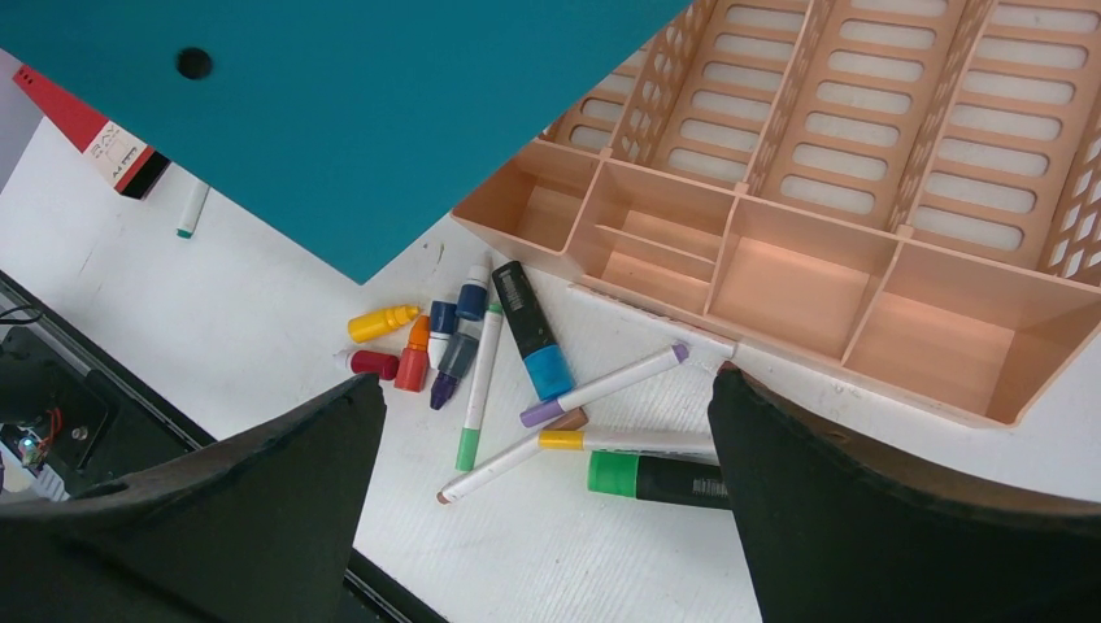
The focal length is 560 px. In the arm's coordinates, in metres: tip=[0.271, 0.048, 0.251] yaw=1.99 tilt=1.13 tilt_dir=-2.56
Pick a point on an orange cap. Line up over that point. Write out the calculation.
Orange cap: pixel (418, 336)
Spot straight below the gripper: (667, 419)
Gap right in the image ≈ -0.183 m
Gap up in the image ≈ 0.064 m
Image right, in the arm's axes = (cos(yaw), sin(yaw)) = (cos(1.99), sin(1.99)) = (-0.407, 0.913)
Image up, in the arm's axes = (-sin(yaw), cos(yaw)) = (-0.913, -0.407)
Move = gap right × image right + gap up × image up = -0.183 × (-0.407, 0.913) + 0.064 × (-0.913, -0.407) = (0.016, -0.193) m
Goal = tip + move = (0.271, 0.048) + (0.016, -0.193) = (0.287, -0.145) m
Length of the move = √(0.016² + (-0.193)²) = 0.194 m
Lined up already (within 0.02 m)? 0.194 ≥ 0.02, so no
